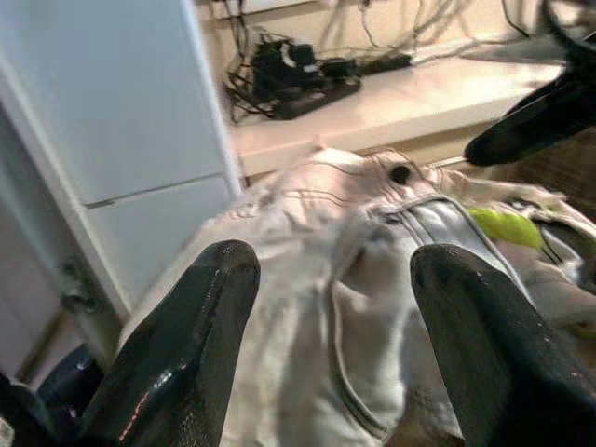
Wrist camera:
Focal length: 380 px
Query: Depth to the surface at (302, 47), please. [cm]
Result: 98.2 centimeters
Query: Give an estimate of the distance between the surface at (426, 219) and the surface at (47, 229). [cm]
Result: 32.8 centimeters
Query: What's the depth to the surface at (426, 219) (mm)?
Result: 218 millimeters
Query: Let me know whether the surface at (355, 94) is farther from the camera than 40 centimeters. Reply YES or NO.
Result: YES
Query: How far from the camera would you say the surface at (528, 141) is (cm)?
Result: 23.4 centimeters
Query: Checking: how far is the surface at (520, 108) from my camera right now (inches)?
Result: 9.6 inches
